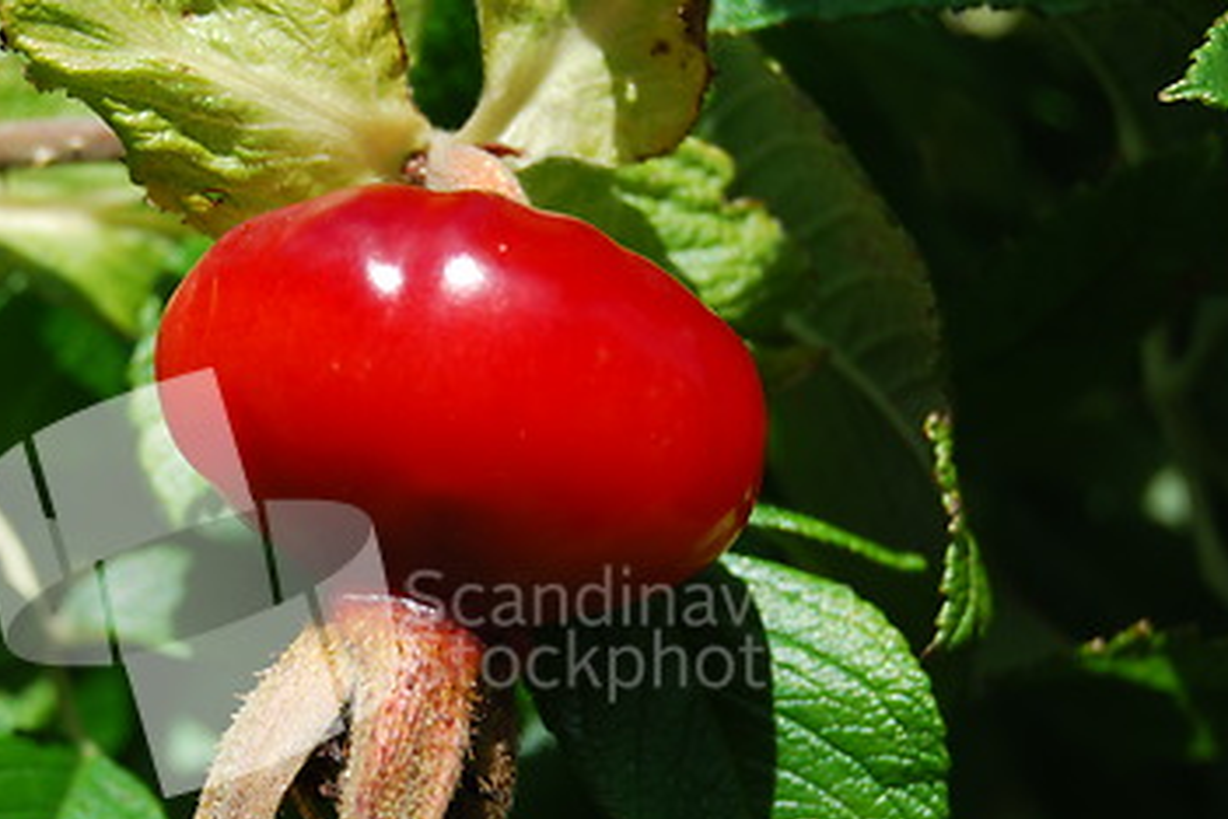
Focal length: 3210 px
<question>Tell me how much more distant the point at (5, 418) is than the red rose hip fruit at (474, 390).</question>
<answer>4.7 cm</answer>
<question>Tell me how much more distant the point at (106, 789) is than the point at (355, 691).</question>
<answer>2.9 cm</answer>
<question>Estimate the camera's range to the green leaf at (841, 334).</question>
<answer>16.4 cm</answer>
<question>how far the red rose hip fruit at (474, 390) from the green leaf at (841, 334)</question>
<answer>3.9 cm</answer>
